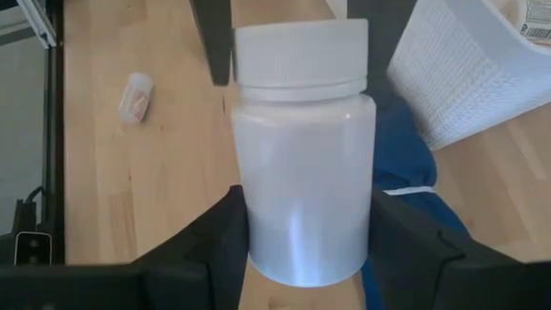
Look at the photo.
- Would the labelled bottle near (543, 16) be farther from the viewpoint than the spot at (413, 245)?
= yes
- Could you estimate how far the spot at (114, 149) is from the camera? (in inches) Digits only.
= 16.3
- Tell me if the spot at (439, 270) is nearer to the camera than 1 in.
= no
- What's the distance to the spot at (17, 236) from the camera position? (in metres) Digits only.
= 0.335
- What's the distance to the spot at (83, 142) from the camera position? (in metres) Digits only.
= 0.425
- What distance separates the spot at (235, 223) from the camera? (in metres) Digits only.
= 0.079
